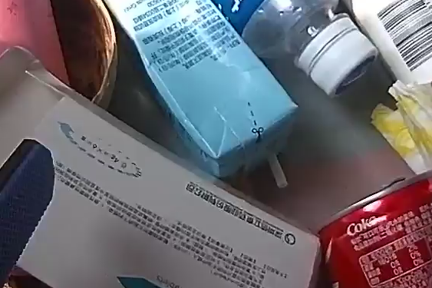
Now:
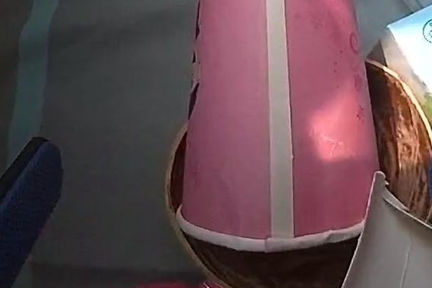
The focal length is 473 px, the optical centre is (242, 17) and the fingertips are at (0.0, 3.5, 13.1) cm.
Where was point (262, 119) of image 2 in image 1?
out of view
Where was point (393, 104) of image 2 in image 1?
[92, 14]
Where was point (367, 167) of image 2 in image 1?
[13, 46]
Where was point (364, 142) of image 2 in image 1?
[16, 29]
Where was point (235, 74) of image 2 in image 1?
out of view
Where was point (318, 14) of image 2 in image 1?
out of view
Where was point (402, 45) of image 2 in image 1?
out of view
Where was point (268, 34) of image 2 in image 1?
out of view
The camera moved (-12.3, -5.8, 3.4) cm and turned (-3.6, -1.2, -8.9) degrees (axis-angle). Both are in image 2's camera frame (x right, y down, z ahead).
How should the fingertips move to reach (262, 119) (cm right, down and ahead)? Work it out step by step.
Match in image 1: out of view, so can't triangulate
Depth by eye ≈ 13.3 cm
Right of the camera = (x − centre x) × depth / focal length = (262 − 242) × 13.3 / 473 = 0.6 cm
Down from the camera = (y − centre y) × depth / focal length = (119 − 17) × 13.3 / 473 = 2.9 cm
Offset = (right, down, depth) − fingertips = (0.6, 2.9, 13.3) − (0.0, 3.5, 13.1) = (0.6, -0.6, 0.2) cm
Is that point where the fingertips would close? yes
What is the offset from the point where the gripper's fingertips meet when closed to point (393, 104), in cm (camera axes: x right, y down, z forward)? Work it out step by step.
Match in image 1: (92, 14)
Lens distortion: small
Corrected for the turn = (92, 14) rotated by (3.6, 1.2, 8.9) degrees = (107, -38)
Parallax in x = 107 − 393 = -286 px
Pixels from centre = 107 − 242 = -135 px
Depth = (focal length × move right − pixels from centre × move ahead) / parallax = (473 × (-12.3) − (-135) × 3.4) / (-286) = (-5817.9 − (-459)) / (-286) = -5358.9 / (-286) = 18.7 cm
Right of the camera ≈ 6.2 cm
Down from the camera ≈ 3.6 cm
Offset = (right, down, depth) − fingertips = (6.2, 3.6, 18.7) − (0.0, 3.5, 13.1) = (6.2, 0.1, 5.6) cm
Is that point where the fingertips would close? no
